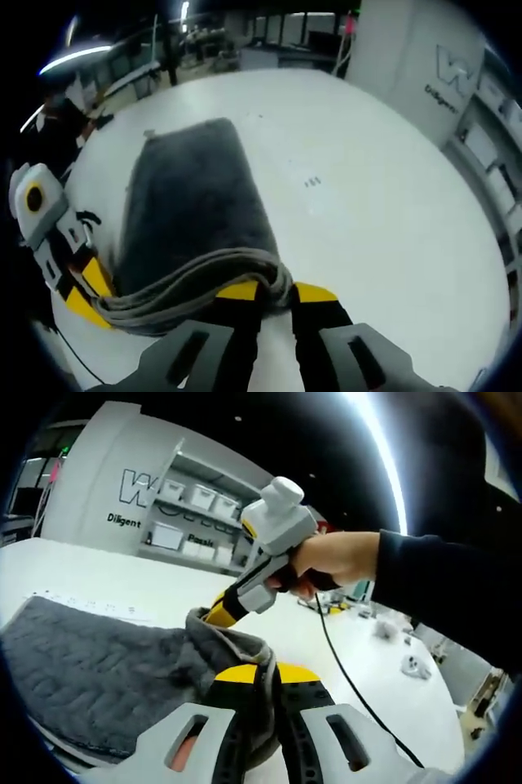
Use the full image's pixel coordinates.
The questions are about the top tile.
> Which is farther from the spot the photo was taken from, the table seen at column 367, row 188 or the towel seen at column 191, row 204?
the table
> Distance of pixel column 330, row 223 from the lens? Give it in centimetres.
20.6 centimetres
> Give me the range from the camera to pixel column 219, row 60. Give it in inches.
116.4 inches
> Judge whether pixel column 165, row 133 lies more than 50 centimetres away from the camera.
no
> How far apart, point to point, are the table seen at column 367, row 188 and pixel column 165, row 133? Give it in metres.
0.415 metres
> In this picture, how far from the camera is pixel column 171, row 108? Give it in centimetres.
38.9 centimetres
